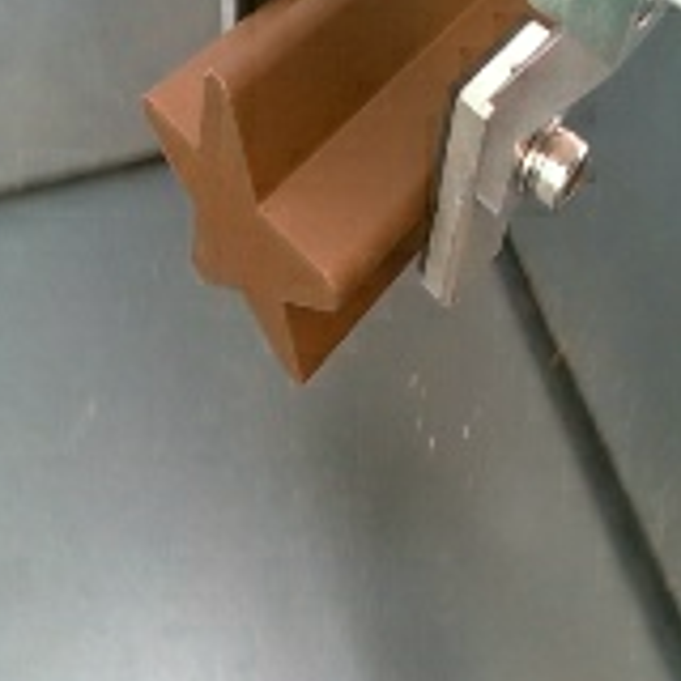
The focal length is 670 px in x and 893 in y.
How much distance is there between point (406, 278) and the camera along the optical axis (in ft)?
0.903

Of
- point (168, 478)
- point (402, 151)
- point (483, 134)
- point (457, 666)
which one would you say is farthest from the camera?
point (168, 478)

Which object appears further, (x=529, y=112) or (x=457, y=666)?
(x=457, y=666)

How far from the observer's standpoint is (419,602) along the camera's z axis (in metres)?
0.221

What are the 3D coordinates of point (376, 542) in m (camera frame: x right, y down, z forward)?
(0.012, 0.051, 0.229)

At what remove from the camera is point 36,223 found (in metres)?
0.284

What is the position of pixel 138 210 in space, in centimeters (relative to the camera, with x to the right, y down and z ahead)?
(-8.9, -4.3, 28.8)

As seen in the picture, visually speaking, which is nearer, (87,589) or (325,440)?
(87,589)

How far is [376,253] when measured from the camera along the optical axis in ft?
0.389

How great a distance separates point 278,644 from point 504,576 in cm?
7.6

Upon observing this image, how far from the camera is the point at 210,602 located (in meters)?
0.219

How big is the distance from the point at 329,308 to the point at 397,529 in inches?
5.08

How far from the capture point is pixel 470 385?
0.839ft

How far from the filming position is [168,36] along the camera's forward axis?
0.284 meters

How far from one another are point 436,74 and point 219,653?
15.1 centimetres

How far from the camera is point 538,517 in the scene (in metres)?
0.235

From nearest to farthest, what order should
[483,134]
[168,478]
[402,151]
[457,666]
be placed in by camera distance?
[483,134], [402,151], [457,666], [168,478]

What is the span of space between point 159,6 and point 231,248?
0.184m

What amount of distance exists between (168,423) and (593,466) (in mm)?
154

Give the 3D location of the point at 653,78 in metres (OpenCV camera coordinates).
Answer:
(0.114, -0.072, 0.244)

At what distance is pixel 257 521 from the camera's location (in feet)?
0.757
